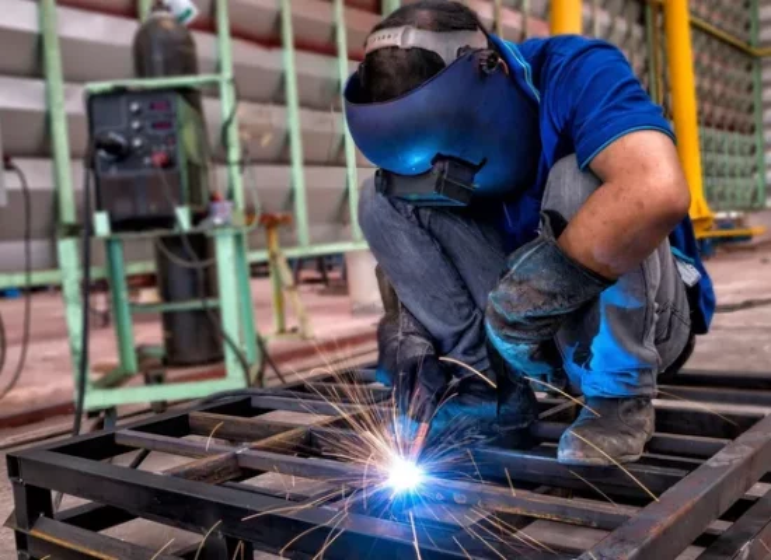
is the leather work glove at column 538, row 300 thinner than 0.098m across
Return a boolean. false
